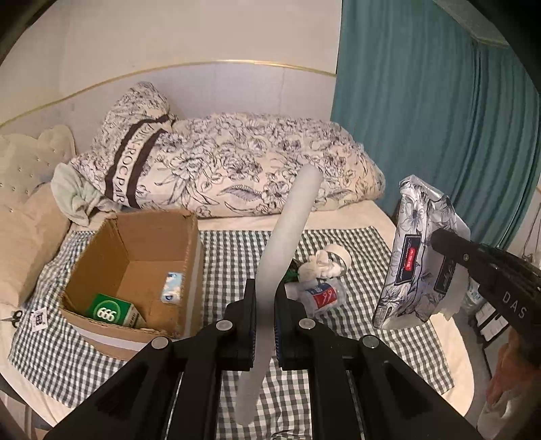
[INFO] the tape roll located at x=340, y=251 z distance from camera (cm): 45.5
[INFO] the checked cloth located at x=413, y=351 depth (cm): 30.5
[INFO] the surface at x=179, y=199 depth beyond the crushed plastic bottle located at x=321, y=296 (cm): 19.7
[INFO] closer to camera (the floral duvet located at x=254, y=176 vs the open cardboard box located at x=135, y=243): open cardboard box
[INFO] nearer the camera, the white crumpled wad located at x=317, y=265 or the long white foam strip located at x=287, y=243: long white foam strip
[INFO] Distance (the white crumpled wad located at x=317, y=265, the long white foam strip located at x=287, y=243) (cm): 35.2
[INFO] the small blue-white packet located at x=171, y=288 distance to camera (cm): 39.8
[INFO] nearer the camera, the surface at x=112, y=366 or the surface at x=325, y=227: surface at x=112, y=366
